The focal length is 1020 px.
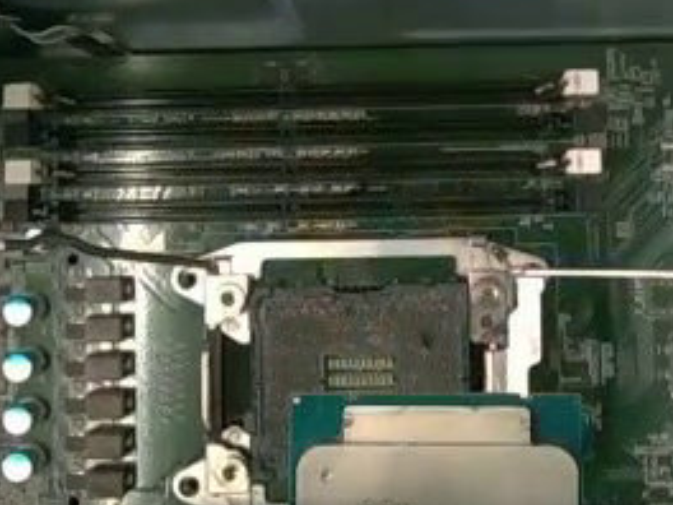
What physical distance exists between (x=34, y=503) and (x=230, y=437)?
0.057 metres

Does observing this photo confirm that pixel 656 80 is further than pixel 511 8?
Yes

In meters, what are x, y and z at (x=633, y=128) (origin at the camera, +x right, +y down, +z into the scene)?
(0.082, -0.034, 0.273)

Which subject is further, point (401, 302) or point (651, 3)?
point (401, 302)

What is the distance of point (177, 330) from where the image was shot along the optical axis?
0.921ft

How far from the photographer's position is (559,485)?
15.4 centimetres

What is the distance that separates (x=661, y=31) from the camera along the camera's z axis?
10.64 inches

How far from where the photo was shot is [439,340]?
0.273 metres

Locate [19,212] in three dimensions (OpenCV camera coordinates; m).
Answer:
(-0.082, -0.011, 0.264)

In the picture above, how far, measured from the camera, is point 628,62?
273 millimetres

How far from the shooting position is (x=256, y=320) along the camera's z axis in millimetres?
277

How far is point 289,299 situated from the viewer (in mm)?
277

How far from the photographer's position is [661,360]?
274 mm

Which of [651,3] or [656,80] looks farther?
[656,80]

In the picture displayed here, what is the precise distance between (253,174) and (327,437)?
131 mm

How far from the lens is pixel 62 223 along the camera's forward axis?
281 mm

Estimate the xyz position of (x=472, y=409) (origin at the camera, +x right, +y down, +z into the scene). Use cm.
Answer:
(2.1, 2.4, 16.0)

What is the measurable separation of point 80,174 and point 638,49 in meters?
0.157

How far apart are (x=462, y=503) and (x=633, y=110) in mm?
154

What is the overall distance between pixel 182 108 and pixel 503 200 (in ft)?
0.300

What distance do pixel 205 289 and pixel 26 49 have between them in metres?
0.082
